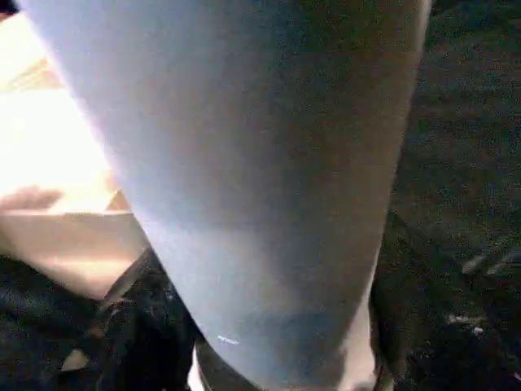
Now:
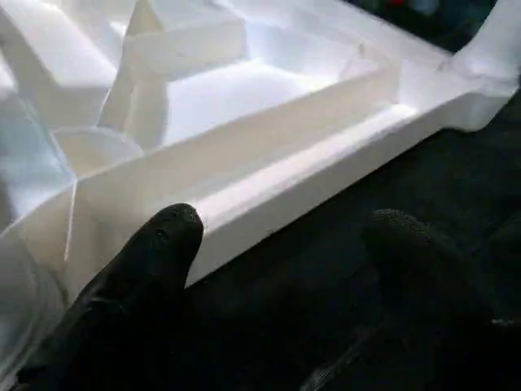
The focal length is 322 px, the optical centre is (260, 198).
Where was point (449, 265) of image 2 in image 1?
on the gripper
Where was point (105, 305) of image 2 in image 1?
on the gripper
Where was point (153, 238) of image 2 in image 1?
on the gripper
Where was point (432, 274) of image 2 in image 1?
on the gripper
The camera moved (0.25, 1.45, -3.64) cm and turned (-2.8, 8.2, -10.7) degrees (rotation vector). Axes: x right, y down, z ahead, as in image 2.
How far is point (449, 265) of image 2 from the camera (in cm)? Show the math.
In image 1: it moves with the camera, so can't triangulate
Depth ≈ 6.8 cm
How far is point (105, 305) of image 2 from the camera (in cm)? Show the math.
In image 1: it moves with the camera, so can't triangulate
Depth ≈ 6.3 cm
